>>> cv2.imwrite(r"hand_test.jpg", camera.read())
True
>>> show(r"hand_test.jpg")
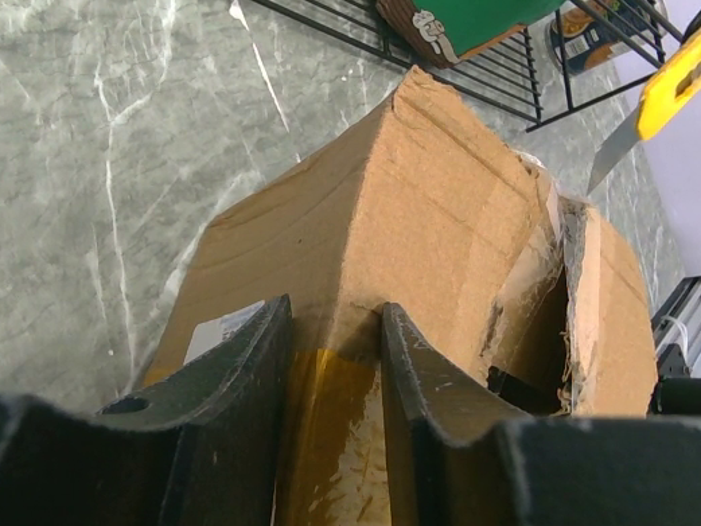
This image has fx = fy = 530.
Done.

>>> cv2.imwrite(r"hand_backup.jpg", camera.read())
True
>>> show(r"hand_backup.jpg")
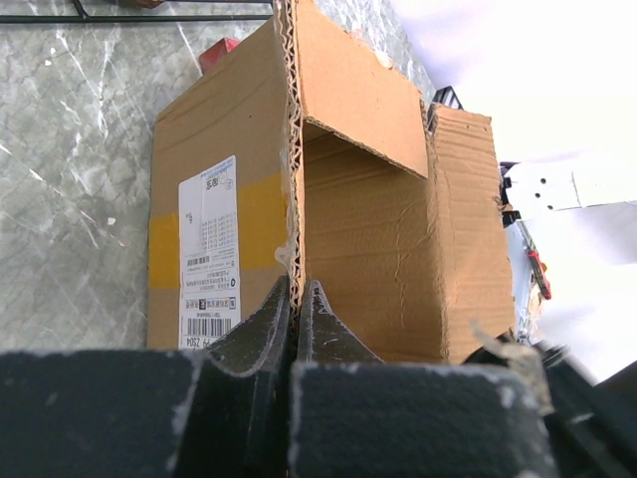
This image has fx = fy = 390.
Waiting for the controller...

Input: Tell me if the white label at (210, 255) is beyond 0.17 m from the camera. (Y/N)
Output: Y
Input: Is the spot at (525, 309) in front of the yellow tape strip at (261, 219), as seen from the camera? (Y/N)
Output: N
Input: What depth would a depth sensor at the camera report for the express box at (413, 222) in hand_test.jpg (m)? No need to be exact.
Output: 0.16 m
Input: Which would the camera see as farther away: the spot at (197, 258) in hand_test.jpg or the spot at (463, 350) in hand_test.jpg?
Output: the spot at (197, 258) in hand_test.jpg
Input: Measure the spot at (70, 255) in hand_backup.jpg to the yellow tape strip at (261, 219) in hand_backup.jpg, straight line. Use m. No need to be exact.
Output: 0.17 m
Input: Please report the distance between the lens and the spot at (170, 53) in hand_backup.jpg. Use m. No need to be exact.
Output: 0.35 m
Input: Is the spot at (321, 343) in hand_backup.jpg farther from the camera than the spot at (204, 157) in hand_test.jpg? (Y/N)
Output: N
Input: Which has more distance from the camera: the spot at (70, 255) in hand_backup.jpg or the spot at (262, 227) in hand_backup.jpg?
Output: the spot at (70, 255) in hand_backup.jpg
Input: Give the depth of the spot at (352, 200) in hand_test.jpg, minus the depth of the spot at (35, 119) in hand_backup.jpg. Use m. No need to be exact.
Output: -0.12 m
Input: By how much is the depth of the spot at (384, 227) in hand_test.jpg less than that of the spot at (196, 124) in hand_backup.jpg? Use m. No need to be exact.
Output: 0.11 m
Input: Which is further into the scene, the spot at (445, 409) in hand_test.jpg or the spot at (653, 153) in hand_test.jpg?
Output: the spot at (653, 153) in hand_test.jpg
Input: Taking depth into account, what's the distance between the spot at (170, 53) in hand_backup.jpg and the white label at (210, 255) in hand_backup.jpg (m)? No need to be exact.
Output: 0.22 m
